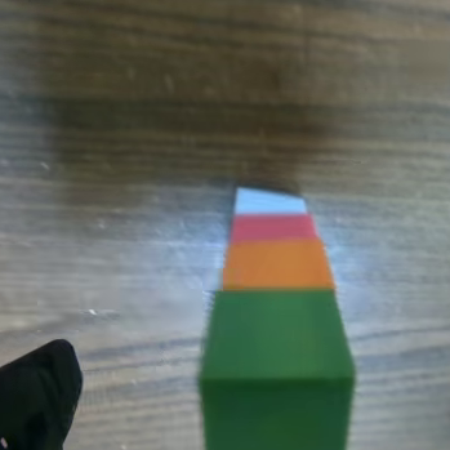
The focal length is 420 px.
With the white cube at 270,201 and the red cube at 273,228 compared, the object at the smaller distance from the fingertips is the red cube.
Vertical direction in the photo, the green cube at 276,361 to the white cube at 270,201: up.
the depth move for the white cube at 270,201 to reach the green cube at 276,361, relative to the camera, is closer
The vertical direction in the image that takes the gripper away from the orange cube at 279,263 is down.
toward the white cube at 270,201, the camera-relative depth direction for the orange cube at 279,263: farther
